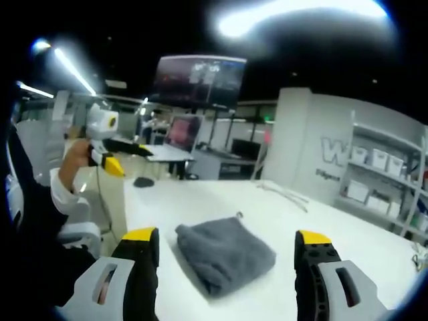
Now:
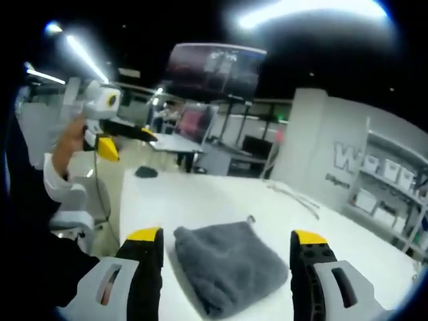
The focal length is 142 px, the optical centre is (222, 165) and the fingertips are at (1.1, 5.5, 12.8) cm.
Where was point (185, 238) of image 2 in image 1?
[185, 233]
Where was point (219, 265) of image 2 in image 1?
[215, 252]
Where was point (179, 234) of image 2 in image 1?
[180, 230]
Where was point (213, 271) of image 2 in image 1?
[211, 258]
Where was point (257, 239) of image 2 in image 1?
[246, 230]
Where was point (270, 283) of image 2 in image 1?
[258, 264]
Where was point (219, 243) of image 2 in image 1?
[214, 235]
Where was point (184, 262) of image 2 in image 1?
[186, 252]
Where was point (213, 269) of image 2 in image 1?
[211, 255]
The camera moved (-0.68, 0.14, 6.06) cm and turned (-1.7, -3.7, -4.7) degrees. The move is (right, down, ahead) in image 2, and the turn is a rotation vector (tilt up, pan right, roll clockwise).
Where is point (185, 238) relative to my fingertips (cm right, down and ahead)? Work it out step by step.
In image 1: (185, 233)
Lens distortion: too large to triangulate
Depth ≈ 21.9 cm
Right of the camera ≈ -6.6 cm
Down from the camera ≈ 12.8 cm
Offset = (right, down, depth) - fingertips = (-6.6, 12.8, 21.9) - (1.1, 5.5, 12.8) = (-7.7, 7.3, 9.1) cm
Between the fingers? no
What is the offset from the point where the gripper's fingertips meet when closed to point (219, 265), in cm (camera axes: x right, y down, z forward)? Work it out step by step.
In image 1: (215, 252)
Lens distortion: too large to triangulate
Depth ≈ 18.6 cm
Right of the camera ≈ -0.6 cm
Down from the camera ≈ 16.0 cm
Offset = (right, down, depth) - fingertips = (-0.6, 16.0, 18.6) - (1.1, 5.5, 12.8) = (-1.7, 10.5, 5.8) cm
Between the fingers? no
